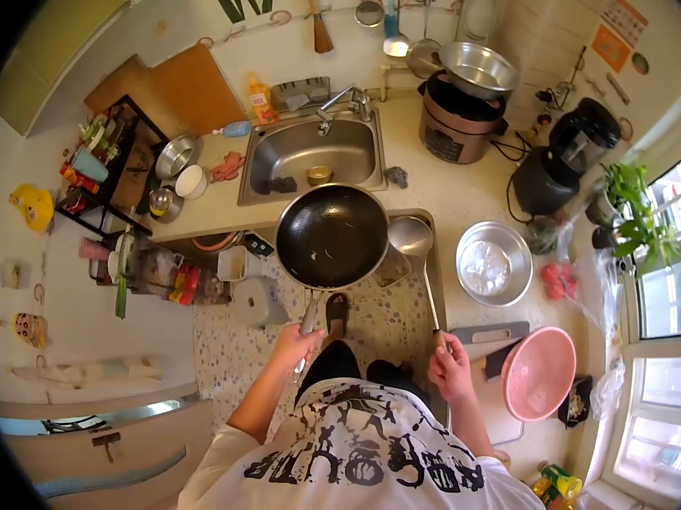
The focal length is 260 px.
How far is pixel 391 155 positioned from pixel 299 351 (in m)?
0.749

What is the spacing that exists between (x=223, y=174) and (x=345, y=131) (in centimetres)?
58.1

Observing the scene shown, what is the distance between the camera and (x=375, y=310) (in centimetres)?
152.6

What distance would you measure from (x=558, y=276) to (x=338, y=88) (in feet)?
3.540

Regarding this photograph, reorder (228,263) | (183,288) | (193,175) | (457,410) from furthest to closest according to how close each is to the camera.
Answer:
(228,263)
(183,288)
(193,175)
(457,410)

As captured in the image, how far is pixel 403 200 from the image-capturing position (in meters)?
0.855

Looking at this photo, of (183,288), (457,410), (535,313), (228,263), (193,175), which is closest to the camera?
(457,410)

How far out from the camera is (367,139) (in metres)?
1.123

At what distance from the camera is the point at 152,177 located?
1.026m

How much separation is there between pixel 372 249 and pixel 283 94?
2.546ft

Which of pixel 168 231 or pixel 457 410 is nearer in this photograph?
pixel 457 410

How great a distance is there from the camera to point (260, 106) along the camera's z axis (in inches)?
36.87

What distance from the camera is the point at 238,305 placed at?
152.5 cm

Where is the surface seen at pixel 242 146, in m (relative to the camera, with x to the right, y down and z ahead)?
(-0.441, -0.474, 1.036)

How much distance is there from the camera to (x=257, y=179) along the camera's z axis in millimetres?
1166

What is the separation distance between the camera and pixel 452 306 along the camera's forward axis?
0.744m

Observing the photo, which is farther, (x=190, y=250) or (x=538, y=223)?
(x=190, y=250)

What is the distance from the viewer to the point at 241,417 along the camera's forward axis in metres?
0.401

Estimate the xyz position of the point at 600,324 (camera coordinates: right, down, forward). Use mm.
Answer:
(795, 228, 485)

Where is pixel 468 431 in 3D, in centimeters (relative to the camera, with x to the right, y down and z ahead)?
(23.9, 34.6, 37.9)

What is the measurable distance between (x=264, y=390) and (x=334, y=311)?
3.655 ft

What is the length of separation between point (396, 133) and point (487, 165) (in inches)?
14.76

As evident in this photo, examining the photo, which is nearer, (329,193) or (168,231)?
(329,193)
